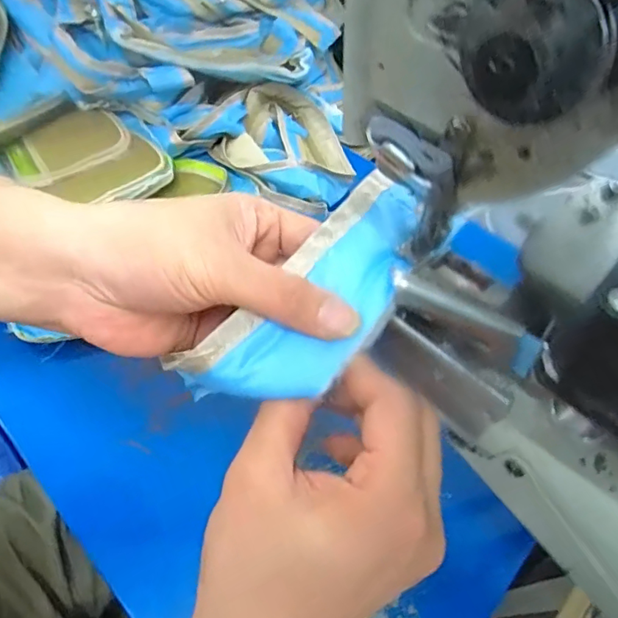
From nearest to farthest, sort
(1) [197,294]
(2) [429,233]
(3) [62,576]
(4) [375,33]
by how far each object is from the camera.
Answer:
(4) [375,33] → (1) [197,294] → (2) [429,233] → (3) [62,576]

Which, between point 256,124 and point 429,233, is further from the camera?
point 256,124

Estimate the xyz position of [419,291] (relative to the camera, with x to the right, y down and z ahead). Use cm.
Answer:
(4.7, -0.8, 20.8)

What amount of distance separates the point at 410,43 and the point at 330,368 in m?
0.12

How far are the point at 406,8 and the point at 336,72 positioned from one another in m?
0.71

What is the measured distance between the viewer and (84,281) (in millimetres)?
197

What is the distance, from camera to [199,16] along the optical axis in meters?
0.65

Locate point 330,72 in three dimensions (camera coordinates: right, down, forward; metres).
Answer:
(0.033, -0.376, 0.773)

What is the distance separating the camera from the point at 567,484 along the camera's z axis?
0.663 feet

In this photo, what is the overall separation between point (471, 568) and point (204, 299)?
0.33 meters

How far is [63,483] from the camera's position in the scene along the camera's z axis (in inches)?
17.80

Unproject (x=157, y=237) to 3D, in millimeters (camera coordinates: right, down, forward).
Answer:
(-59, -28, 191)

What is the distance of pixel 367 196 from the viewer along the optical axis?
240 millimetres

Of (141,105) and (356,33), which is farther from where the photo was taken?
(141,105)

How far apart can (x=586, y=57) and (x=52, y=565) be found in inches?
20.88

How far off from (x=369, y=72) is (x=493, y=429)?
15.3 centimetres

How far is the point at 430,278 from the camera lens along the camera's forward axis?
0.21 meters

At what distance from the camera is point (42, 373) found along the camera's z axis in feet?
1.62

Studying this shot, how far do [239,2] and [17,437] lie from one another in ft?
1.98

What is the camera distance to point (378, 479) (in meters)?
0.18

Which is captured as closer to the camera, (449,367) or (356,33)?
(356,33)

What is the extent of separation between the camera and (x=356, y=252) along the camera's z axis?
0.742 feet

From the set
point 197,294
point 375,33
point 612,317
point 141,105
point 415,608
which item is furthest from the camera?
point 141,105
